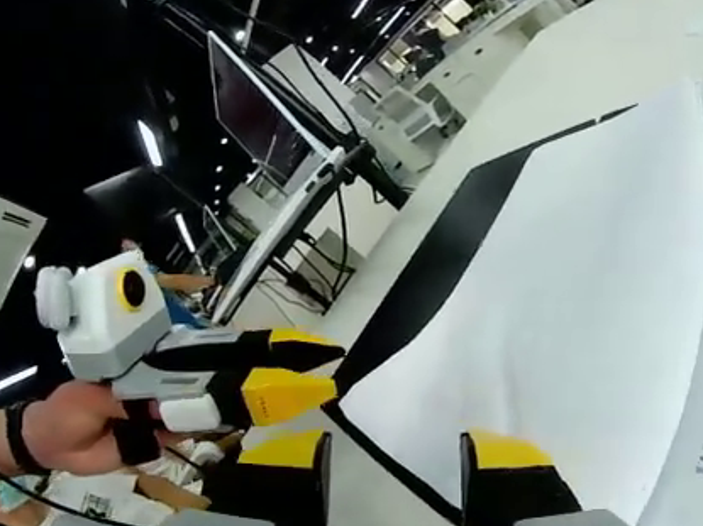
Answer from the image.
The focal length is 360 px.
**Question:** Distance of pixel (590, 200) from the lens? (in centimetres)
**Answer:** 18.5 cm

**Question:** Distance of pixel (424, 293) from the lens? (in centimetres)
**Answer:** 29.4 cm

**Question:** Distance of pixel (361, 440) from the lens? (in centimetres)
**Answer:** 22.1 cm

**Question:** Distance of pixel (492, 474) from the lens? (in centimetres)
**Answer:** 7.2 cm

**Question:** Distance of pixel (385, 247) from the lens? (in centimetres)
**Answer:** 46.7 cm

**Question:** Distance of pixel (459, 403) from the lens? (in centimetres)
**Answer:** 16.9 cm

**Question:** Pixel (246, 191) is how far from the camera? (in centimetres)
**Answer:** 559.6 cm

